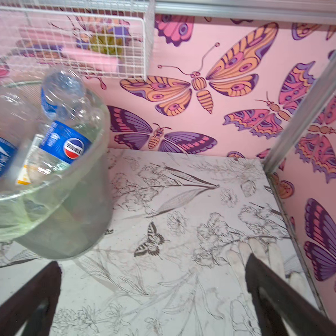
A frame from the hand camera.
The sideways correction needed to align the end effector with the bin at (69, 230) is 15.5 centimeters left.
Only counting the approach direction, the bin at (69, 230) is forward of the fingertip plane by 19.5 centimeters.
